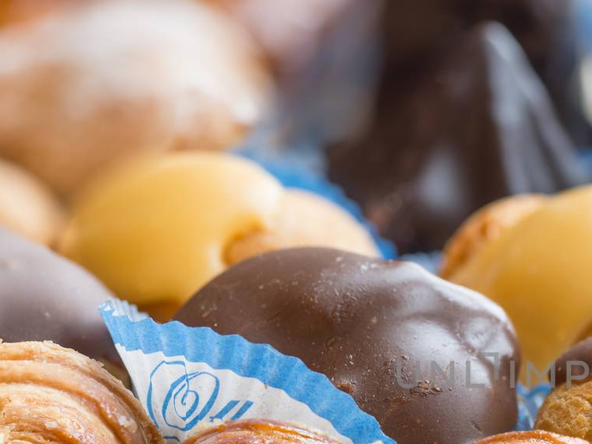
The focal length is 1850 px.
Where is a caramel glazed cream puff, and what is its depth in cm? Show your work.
Position in the image: (194, 224)
Edge pixels: (60, 242), (350, 214)
Size in the image = √((350 - 60)² + (242 - 214)²) = 291 px
Real size ≈ 5.0 cm
Depth = focal length × real size / size in the image = 1850 × 5.0 / 291 = 31.8 cm
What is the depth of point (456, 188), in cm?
40.8
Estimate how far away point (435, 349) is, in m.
0.26
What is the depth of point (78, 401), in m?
0.24
